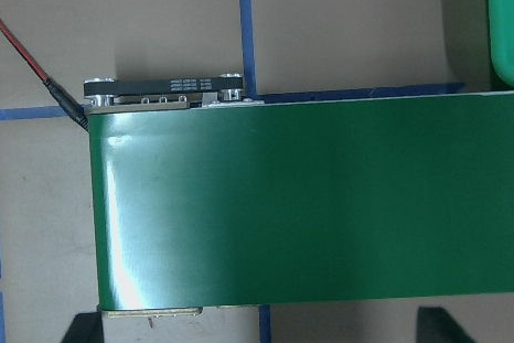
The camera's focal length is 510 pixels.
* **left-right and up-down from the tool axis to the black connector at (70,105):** 14 cm to the left; 5 cm up.
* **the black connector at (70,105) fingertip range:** 34 cm.
